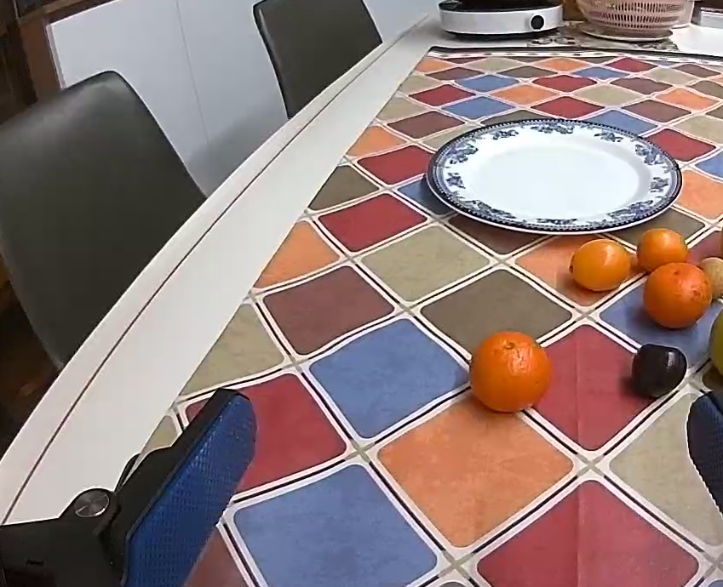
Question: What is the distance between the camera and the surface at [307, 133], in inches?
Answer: About 24.2in.

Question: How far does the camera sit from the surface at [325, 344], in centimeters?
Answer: About 31.7cm.

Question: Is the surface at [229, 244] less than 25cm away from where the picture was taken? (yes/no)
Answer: No.

